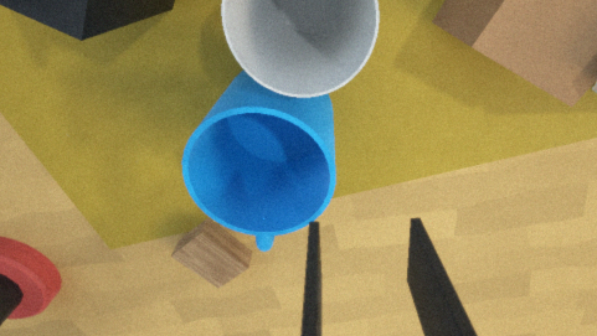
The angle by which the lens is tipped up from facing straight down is 31 degrees.
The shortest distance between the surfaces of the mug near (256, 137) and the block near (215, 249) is 5.9 centimeters.
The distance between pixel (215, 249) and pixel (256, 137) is 10.6 centimeters.
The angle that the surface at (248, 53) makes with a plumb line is 2 degrees.
